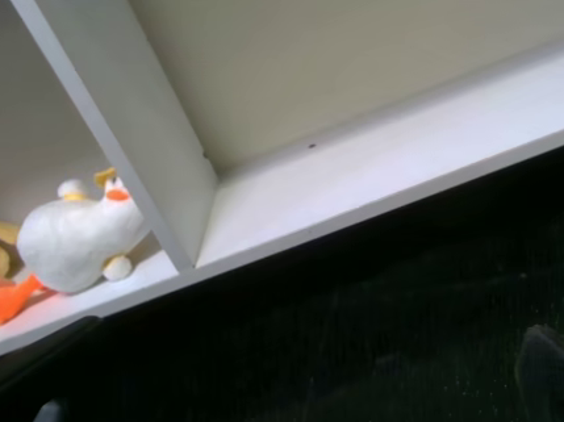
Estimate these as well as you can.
Which way is the white duck from the fingertips, left or right, and how far?
Left 189 mm.
How far must the end effector move forward until its tips are level with the white duck?
Approximately 209 mm.
